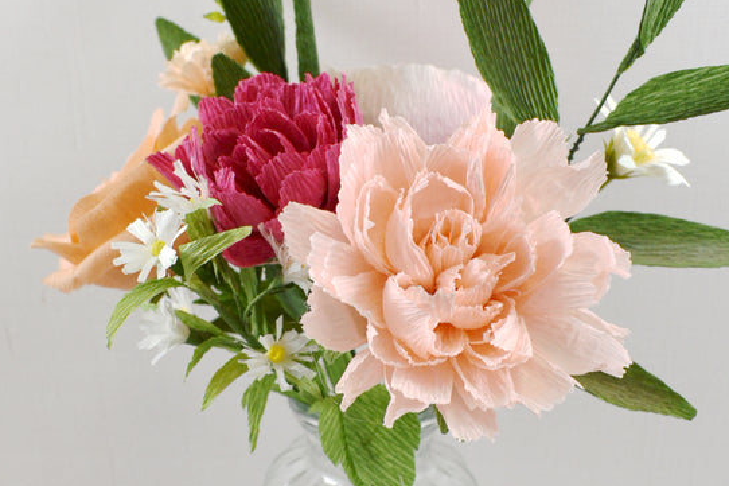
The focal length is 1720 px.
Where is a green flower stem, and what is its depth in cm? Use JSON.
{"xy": [593, 116], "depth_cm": 62.3}
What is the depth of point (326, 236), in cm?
54.4
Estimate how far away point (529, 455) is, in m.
0.844
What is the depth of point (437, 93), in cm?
60.6
